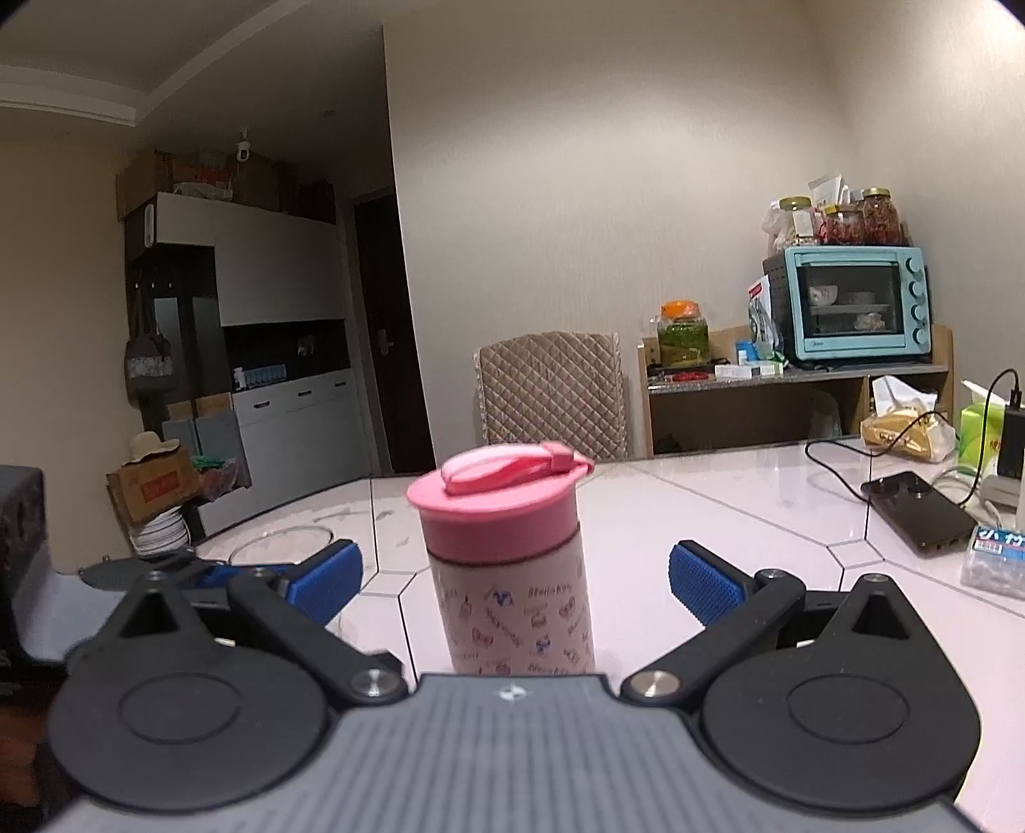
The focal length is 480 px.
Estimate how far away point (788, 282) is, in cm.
102.4
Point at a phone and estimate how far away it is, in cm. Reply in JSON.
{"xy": [916, 519], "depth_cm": 31.9}
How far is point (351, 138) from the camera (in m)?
2.31
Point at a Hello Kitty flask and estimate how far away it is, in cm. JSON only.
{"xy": [500, 521], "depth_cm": 20.9}
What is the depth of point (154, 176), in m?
1.50
